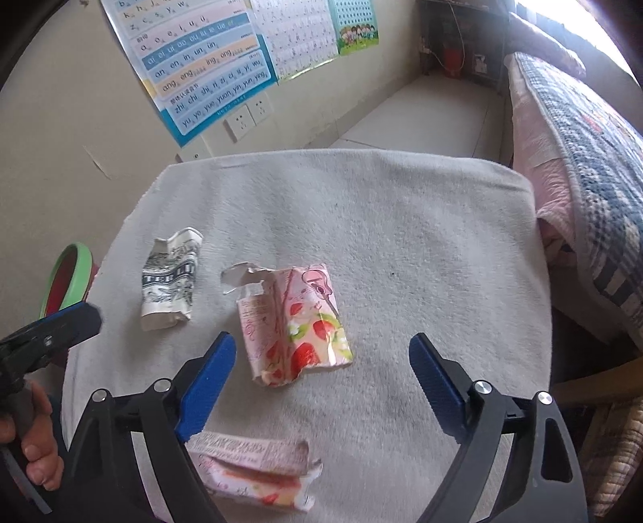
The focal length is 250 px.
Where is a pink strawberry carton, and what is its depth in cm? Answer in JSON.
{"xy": [291, 326], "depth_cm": 13.6}
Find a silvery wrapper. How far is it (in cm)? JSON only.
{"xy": [173, 260], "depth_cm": 19.2}
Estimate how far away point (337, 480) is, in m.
0.118
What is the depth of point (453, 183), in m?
0.207
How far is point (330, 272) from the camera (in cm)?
19.2
